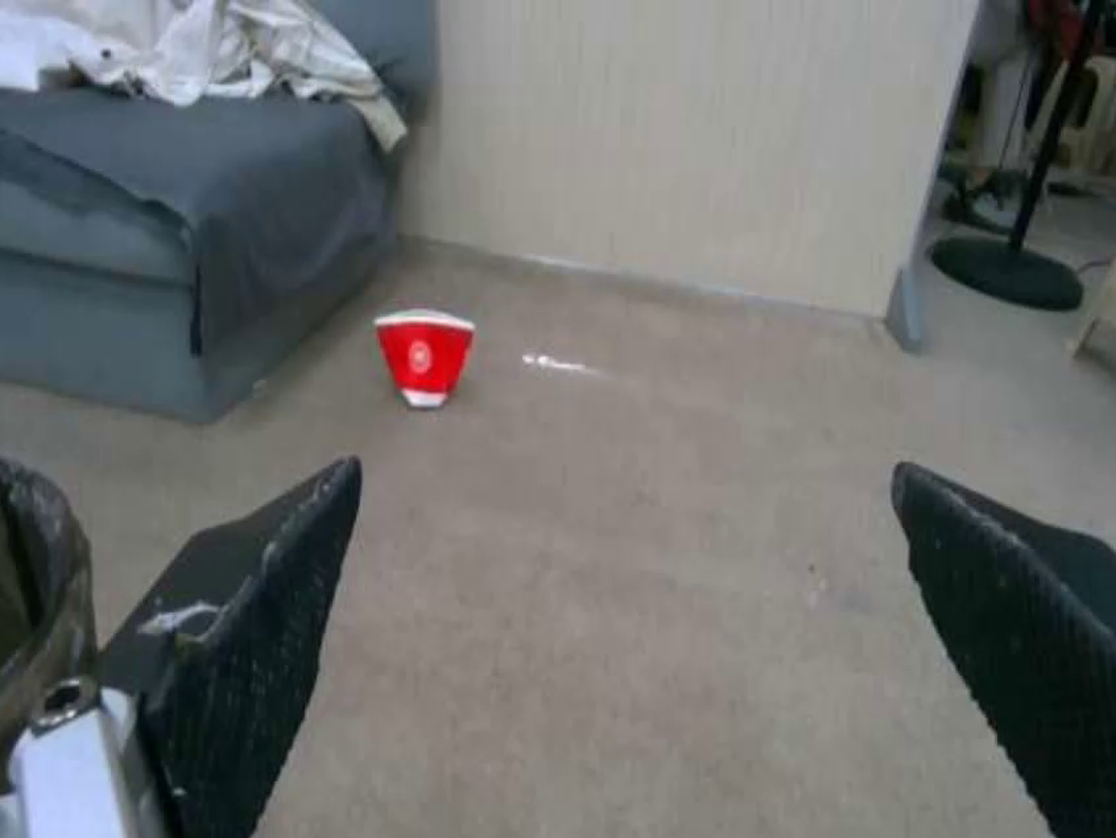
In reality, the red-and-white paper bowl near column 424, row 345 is 128mm wide.
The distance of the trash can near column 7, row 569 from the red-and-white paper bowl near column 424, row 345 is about 645mm.
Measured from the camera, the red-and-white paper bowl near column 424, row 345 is 1002mm away.
